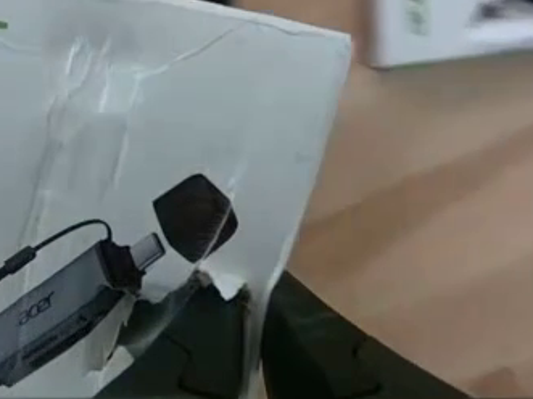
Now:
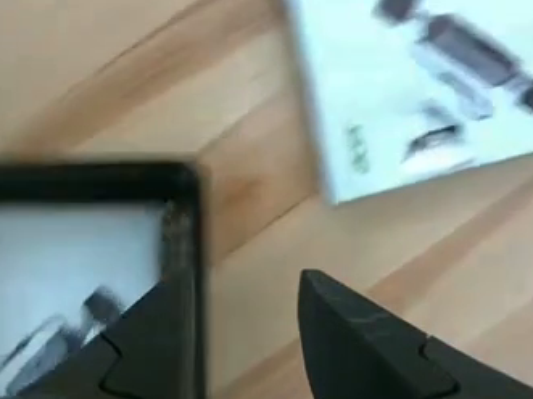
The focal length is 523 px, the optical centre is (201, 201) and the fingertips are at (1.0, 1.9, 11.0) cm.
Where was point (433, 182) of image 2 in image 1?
[505, 59]
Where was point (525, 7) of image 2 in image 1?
out of view
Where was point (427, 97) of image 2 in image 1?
out of view
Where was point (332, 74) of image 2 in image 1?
out of view
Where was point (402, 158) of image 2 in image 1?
[469, 22]
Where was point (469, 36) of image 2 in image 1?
out of view
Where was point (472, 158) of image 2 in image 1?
out of view
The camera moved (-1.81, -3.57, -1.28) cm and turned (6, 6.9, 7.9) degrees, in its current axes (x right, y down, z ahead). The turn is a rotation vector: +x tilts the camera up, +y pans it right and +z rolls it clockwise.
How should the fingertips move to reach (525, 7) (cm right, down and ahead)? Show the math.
In image 1: out of view, so can't triangulate
Depth: about 20.5 cm
Right of the camera: about 12.9 cm
Down from the camera: about -7.7 cm
From the fingertips = (right, down, depth) - fingertips = (12.9, -7.7, 20.5) - (1.0, 1.9, 11.0) = (11.9, -9.6, 9.5) cm
Between the fingers? no
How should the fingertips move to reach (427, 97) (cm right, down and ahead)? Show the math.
In image 1: out of view, so can't triangulate
Depth: about 20.7 cm
Right of the camera = (x - centre x) * depth / focal length = (427 - 201) * 20.7 / 523 = 8.9 cm
Down from the camera = (y - centre y) * depth / focal length = (97 - 201) * 20.7 / 523 = -4.1 cm
From the fingertips = (right, down, depth) - fingertips = (8.9, -4.1, 20.7) - (1.0, 1.9, 11.0) = (7.9, -6.0, 9.7) cm
Between the fingers? no
